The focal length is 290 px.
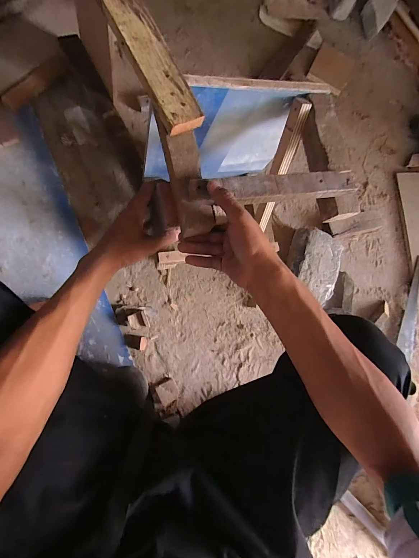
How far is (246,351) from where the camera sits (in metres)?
0.705

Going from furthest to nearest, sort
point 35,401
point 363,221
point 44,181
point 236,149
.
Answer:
point 363,221 → point 44,181 → point 236,149 → point 35,401

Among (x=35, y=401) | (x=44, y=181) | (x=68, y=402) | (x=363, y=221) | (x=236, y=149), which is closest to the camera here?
(x=35, y=401)

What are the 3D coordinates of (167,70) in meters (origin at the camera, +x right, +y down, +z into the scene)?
(-0.053, -0.260, 0.356)

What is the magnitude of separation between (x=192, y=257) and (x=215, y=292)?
32.7 centimetres

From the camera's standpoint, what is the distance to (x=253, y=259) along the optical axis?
32.3 cm

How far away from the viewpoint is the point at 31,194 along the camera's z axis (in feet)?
2.097

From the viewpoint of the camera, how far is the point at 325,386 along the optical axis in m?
0.317

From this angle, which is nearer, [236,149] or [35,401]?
[35,401]

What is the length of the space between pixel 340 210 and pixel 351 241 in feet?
1.465

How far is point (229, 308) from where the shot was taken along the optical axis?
2.346 feet

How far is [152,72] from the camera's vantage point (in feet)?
1.142

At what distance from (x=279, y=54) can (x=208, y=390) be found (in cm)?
94.8

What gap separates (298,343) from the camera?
32.5cm

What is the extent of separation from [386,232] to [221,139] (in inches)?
23.42

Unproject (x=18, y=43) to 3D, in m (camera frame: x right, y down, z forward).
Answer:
(-0.421, -0.520, 0.631)

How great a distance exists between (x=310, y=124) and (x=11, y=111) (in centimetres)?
65.8

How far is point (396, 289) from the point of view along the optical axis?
81.7 centimetres

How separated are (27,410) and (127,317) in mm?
366

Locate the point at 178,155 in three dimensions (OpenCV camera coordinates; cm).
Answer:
(-4.1, -16.0, 36.9)

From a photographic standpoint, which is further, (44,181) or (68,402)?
(44,181)

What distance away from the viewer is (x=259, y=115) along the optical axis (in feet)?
1.584

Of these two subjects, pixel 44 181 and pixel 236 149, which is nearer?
pixel 236 149
